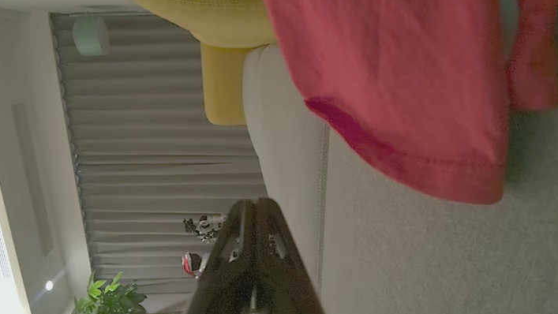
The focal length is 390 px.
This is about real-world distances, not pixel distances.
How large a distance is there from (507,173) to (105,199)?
4217 mm

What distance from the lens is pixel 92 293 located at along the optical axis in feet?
10.99

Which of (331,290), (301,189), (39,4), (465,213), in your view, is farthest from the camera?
(39,4)

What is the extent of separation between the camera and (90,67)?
11.939 ft

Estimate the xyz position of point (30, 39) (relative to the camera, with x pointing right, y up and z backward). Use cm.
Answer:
(-224.3, 107.0, -339.4)

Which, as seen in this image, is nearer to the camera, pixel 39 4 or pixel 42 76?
pixel 39 4

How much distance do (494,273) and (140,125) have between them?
3959 millimetres

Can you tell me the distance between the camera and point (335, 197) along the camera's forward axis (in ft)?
1.34

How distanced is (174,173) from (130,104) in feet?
2.66

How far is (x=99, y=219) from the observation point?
393.5 centimetres

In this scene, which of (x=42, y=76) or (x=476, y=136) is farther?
(x=42, y=76)

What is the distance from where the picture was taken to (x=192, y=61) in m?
3.79

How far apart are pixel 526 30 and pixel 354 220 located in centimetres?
21.9

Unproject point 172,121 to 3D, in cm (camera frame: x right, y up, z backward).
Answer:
(-107.6, 35.4, -388.2)

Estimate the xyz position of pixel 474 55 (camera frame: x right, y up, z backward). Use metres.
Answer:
(0.070, 0.036, -0.146)

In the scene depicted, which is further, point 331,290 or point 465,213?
point 331,290

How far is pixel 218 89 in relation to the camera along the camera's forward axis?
2996 mm

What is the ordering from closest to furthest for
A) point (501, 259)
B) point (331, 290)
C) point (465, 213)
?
point (501, 259) → point (465, 213) → point (331, 290)

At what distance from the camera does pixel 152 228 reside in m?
4.07

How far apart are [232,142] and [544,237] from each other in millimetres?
3927

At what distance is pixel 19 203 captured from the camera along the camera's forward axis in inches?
128.43

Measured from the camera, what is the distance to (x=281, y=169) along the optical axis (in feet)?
3.04

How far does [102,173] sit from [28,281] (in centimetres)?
120.6
